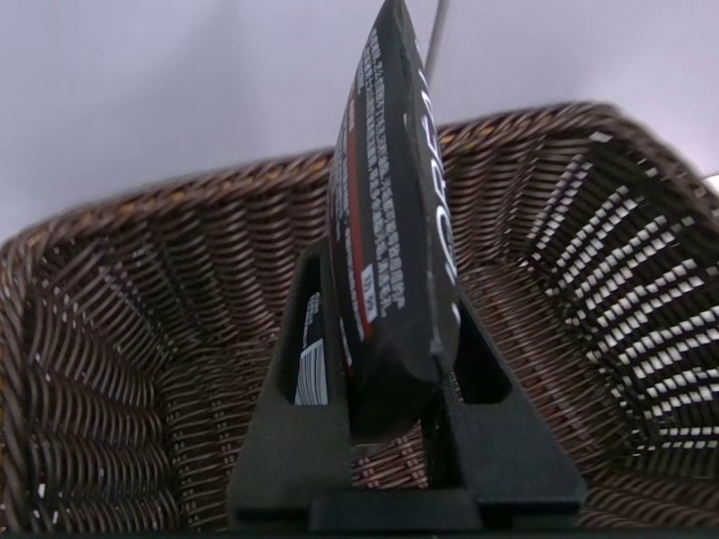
Operator: Next: depth of pixel (639, 98) minus depth of pixel (267, 82). Roughly is fine.
Robot: By about 91 mm.
Operator: Measure the straight-line distance from pixel (713, 123) to pixel (90, 418). Roughly is fine.
Robot: Close to 394 mm.
Operator: what's the gap in depth from pixel (602, 448) to pixel (713, 123)
Roughly is fine.
Robot: It's 70 mm deeper.
Operator: Find the distance between pixel (67, 491) and the camera. Roughly is fine.
Robot: The camera is 159 mm from pixel (67, 491).
Operator: Determine whether pixel (322, 132) is located at a distance greater than 100 mm from the camera. Answer yes or no.
Robot: Yes
Operator: Tell me the distance between the camera and pixel (90, 418). Roughly is fine.
Robot: I'd estimate 186 mm.
